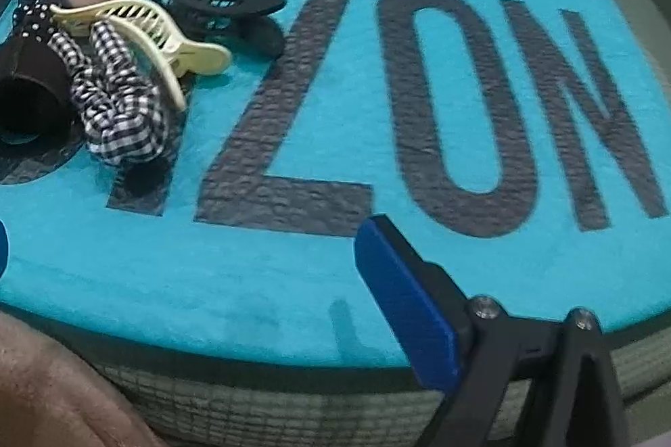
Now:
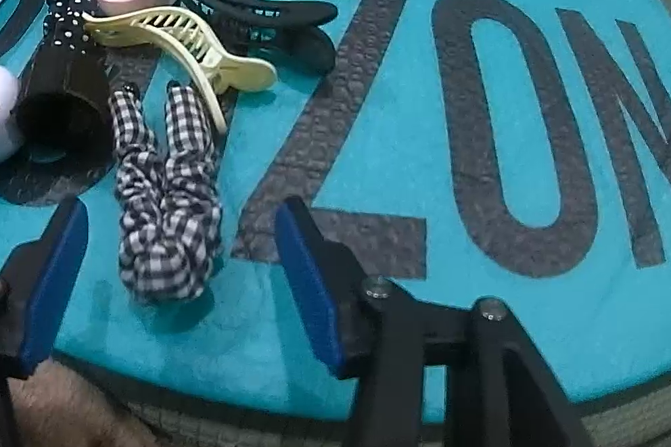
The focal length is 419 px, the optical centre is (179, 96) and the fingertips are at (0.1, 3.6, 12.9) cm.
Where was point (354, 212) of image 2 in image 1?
[304, 179]
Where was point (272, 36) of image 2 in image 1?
[226, 25]
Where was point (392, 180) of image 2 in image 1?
[339, 151]
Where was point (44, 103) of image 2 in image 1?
[10, 91]
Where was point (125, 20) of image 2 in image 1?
[90, 11]
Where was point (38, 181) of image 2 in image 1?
[12, 161]
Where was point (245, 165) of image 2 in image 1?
[204, 140]
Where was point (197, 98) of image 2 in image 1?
[156, 82]
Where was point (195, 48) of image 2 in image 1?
[156, 36]
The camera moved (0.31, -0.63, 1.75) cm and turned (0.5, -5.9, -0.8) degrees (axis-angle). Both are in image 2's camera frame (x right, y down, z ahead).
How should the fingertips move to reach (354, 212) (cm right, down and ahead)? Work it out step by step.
Same point in image 1: (304, 179)
Lens distortion: too large to triangulate
Depth by eye ≈ 14.6 cm
Right of the camera ≈ 6.7 cm
Down from the camera ≈ 4.4 cm
Offset = (right, down, depth) − fingertips = (6.7, 4.4, 14.6) − (0.1, 3.6, 12.9) = (6.6, 0.8, 1.7) cm
If I closed now, would that point be between the fingertips? no
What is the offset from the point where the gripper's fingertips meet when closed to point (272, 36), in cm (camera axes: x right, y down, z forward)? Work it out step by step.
Same point in image 1: (226, 25)
Lens distortion: small
Without the rotation = (226, 25) rotated by (-0.5, 5.9, 0.8) degrees = (271, 29)
Parallax in y = 29 − 36 = -7 px, too small to triangulate
Depth by eye ≈ 19.8 cm
Right of the camera = (x − centre x) × depth ÷ focal length = (272 − 179) × 19.8 ÷ 419 = 4.4 cm
Down from the camera = (y − centre y) × depth ÷ focal length = (36 − 96) × 19.8 ÷ 419 = -2.8 cm
Offset = (right, down, depth) − fingertips = (4.4, -2.8, 19.8) − (0.1, 3.6, 12.9) = (4.3, -6.4, 6.9) cm
If I closed now, would that point be between the fingertips? no
